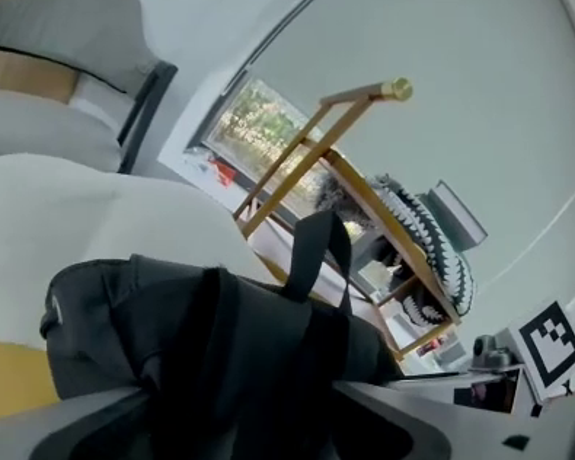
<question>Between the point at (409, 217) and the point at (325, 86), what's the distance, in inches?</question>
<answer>21.8</answer>
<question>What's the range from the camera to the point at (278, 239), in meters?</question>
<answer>0.621</answer>
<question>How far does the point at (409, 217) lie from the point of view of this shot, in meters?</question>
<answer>0.463</answer>
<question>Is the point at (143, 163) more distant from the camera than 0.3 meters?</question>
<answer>Yep.</answer>
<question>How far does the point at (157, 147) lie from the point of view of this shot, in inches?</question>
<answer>22.2</answer>
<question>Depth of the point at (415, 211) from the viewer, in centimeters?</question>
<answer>48.3</answer>
